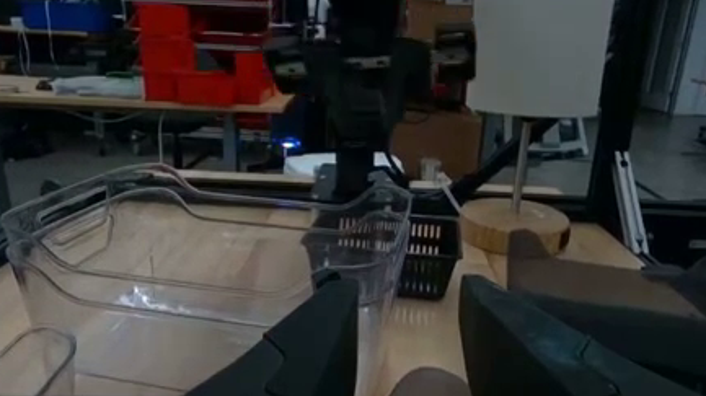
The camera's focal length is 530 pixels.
Question: what is distance of pixel column 620, row 8 to the camera
Measure in cm. A rough figure will do.
Answer: Its depth is about 70 centimetres.

Question: Compared with pixel column 421, row 395, is pixel column 542, row 44 closer to the camera?
Answer: No

Question: Which is the far one, pixel column 679, row 10 or pixel column 183, row 352?
Answer: Pixel column 679, row 10, I'd say.

Question: Roughly how far is pixel column 551, row 48 from pixel column 183, row 352 in the actual scene? Measure in cm. A rough figure will do.
Answer: Estimated: 49 centimetres.

